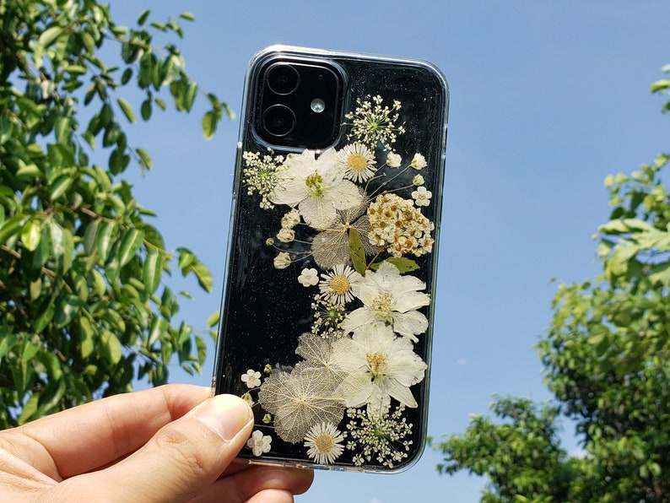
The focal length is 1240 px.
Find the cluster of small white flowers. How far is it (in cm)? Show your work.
Location: (379, 436)
Edge pixels: (347, 429), (412, 442)
Size in pixels = sqrt((412 - 347)^2 + (442 - 429)^2) = 66 px
Physical size: about 2.3 cm
Depth = focal length * physical size / size in pixels = 1240 * 2.3 / 66 = 43.2 cm
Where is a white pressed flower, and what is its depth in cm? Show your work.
Location: (316, 187)
Edge pixels: (280, 172), (356, 205)
Size in pixels = sqrt((356 - 280)^2 + (205 - 172)^2) = 83 px
Physical size: about 3.0 cm
Depth = focal length * physical size / size in pixels = 1240 * 3.0 / 83 = 44.8 cm
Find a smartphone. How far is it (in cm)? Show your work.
Location: (335, 258)
Edge pixels: (325, 467), (342, 52)
Size in pixels = sqrt((342 - 325)^2 + (467 - 52)^2) = 415 px
Physical size: about 14.9 cm
Depth = focal length * physical size / size in pixels = 1240 * 14.9 / 415 = 44.5 cm
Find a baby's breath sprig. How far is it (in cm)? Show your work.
Location: (262, 175)
Edge pixels: (257, 152), (263, 208)
Size in pixels = sqrt((263 - 257)^2 + (208 - 152)^2) = 56 px
Physical size: about 2.0 cm
Depth = focal length * physical size / size in pixels = 1240 * 2.0 / 56 = 44.3 cm
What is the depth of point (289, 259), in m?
0.44
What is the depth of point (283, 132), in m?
0.45
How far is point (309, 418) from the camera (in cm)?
43.3
